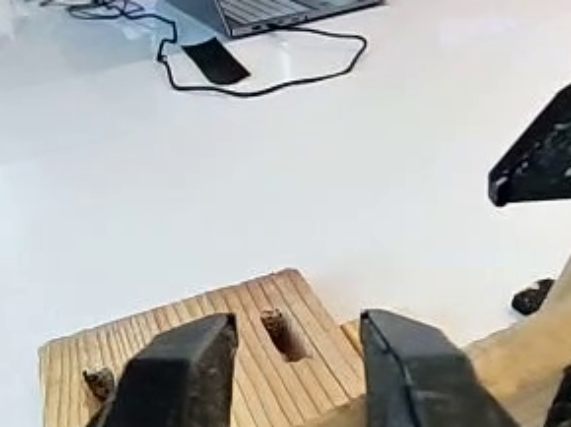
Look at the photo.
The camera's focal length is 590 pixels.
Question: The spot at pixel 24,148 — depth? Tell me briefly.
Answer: The spot at pixel 24,148 sits 52.8 cm from the camera.

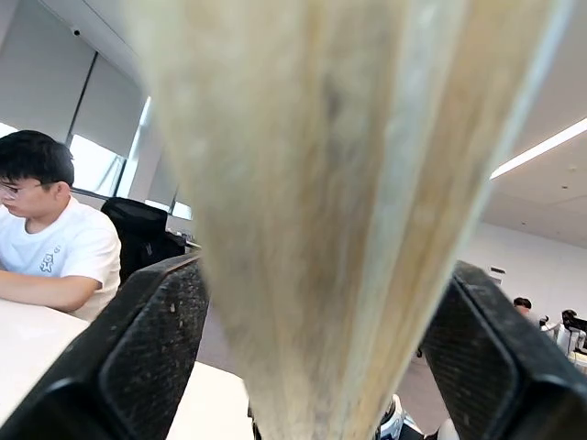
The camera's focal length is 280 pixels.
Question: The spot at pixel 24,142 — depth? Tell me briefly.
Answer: The spot at pixel 24,142 sits 81.6 cm from the camera.

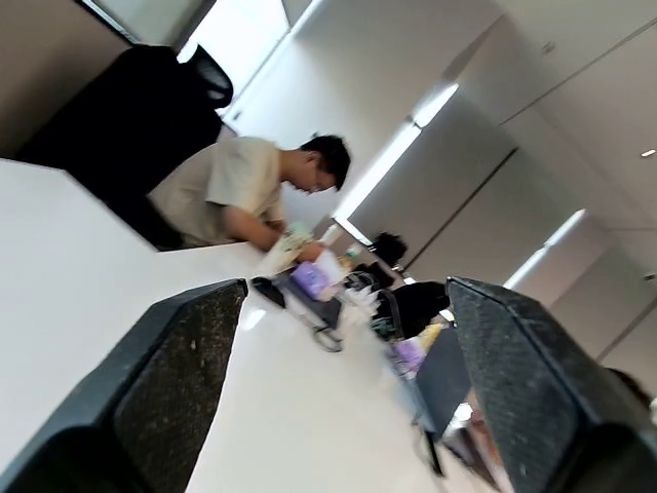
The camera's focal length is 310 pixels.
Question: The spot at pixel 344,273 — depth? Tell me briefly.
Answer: The spot at pixel 344,273 sits 95.0 cm from the camera.

